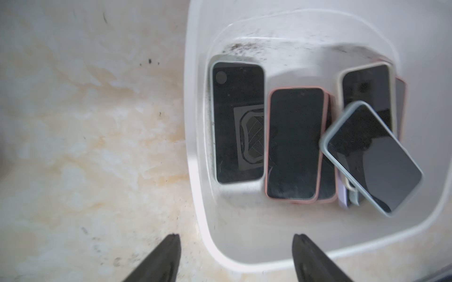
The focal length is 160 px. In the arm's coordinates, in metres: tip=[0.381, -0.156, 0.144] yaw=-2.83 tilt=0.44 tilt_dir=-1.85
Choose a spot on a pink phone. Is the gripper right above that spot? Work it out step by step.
Pink phone: at (297, 107)
Where the gripper would land: (208, 178)
Error right in the picture ≈ 0.116 m
Error up in the picture ≈ 0.089 m
Picture right, in the arm's axes = (cos(yaw), sin(yaw)) = (cos(-2.83), sin(-2.83)) = (-0.952, -0.307)
Picture up, in the arm's axes = (-sin(yaw), cos(yaw)) = (0.307, -0.952)
Move = error right · picture right + error up · picture up = 0.116 · (-0.952, -0.307) + 0.089 · (0.307, -0.952) = (-0.083, -0.120) m
Target = tip + move = (0.381, -0.156) + (-0.083, -0.120) = (0.298, -0.276) m
Distance to move = √((-0.083)² + (-0.120)²) = 0.146 m
Lined up (within 0.02 m)? 0.146 ≥ 0.02, so no
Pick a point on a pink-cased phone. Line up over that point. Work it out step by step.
Pink-cased phone: at (284, 90)
Where the gripper would land: (208, 178)
Error right in the picture ≈ 0.098 m
Error up in the picture ≈ 0.107 m
Picture right, in the arm's axes = (cos(yaw), sin(yaw)) = (cos(-2.83), sin(-2.83)) = (-0.952, -0.307)
Picture up, in the arm's axes = (-sin(yaw), cos(yaw)) = (0.307, -0.952)
Move = error right · picture right + error up · picture up = 0.098 · (-0.952, -0.307) + 0.107 · (0.307, -0.952) = (-0.060, -0.132) m
Target = tip + move = (0.381, -0.156) + (-0.060, -0.132) = (0.321, -0.288) m
Distance to move = √((-0.060)² + (-0.132)²) = 0.145 m
Already lined up (within 0.02 m)? 0.145 ≥ 0.02, so no
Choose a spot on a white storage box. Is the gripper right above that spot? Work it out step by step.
White storage box: at (280, 34)
Where the gripper would land: (208, 178)
Error right in the picture ≈ 0.095 m
Error up in the picture ≈ 0.175 m
Picture right, in the arm's axes = (cos(yaw), sin(yaw)) = (cos(-2.83), sin(-2.83)) = (-0.952, -0.307)
Picture up, in the arm's axes = (-sin(yaw), cos(yaw)) = (0.307, -0.952)
Move = error right · picture right + error up · picture up = 0.095 · (-0.952, -0.307) + 0.175 · (0.307, -0.952) = (-0.037, -0.196) m
Target = tip + move = (0.381, -0.156) + (-0.037, -0.196) = (0.344, -0.352) m
Distance to move = √((-0.037)² + (-0.196)²) = 0.199 m
Lined up (within 0.02 m)? 0.199 ≥ 0.02, so no
